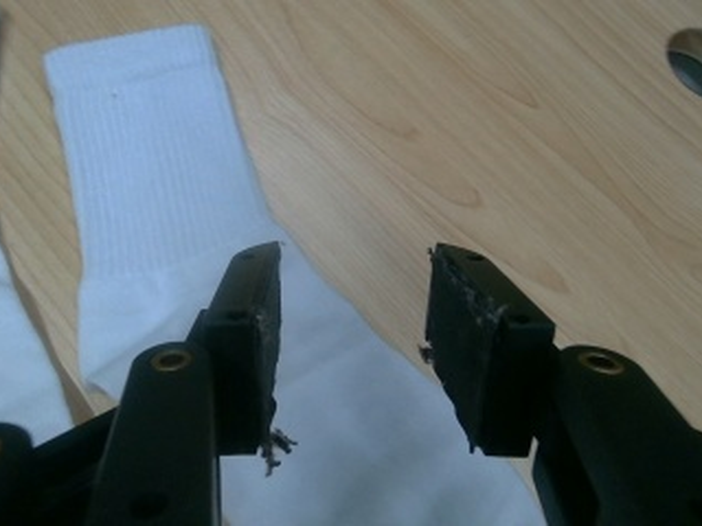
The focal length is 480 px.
Q1. Camera-to-surface at column 621, row 393 range?
A1. 6.5 cm

Q2. The surface at column 141, row 244: less than 9 cm from camera?
A2. no

Q3. distance between the surface at column 683, row 327 and the surface at column 687, row 119?
A3. 11.4 cm

Q4. How far does the camera sit from the surface at column 154, row 325?
A4. 16.9 cm

